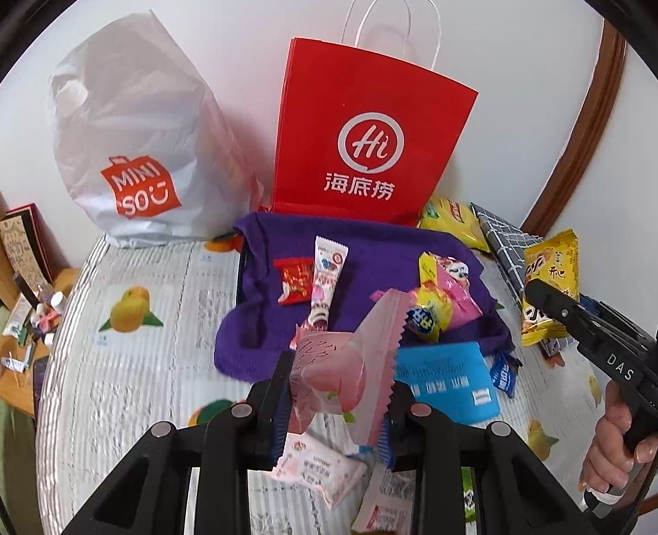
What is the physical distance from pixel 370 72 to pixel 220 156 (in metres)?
0.197

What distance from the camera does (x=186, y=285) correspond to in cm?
29.6

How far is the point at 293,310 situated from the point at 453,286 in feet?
0.635

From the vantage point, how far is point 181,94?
0.649 feet

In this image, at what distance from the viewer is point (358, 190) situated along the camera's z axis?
1.189 feet

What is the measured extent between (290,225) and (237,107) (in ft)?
0.695

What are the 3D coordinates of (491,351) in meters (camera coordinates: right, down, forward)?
(0.216, 0.108, 0.300)

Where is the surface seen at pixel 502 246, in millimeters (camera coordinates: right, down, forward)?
(320, -45, 427)

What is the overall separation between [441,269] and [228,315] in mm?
247

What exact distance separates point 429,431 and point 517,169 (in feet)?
2.210

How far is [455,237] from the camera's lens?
426mm

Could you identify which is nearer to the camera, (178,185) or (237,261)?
(178,185)

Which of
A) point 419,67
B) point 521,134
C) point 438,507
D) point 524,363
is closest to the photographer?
point 438,507

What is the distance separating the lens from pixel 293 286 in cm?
30.2

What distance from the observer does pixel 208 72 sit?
0.299 m

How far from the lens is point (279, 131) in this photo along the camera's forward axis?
0.290 m

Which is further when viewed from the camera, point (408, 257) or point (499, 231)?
point (499, 231)

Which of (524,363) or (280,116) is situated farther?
(524,363)

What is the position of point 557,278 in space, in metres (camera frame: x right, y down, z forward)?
(0.162, 0.003, 0.141)

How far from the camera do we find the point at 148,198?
266mm

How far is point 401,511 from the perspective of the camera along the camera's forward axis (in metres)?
0.149

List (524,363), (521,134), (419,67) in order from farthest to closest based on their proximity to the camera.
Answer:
(521,134), (524,363), (419,67)

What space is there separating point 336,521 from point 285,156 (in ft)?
1.290
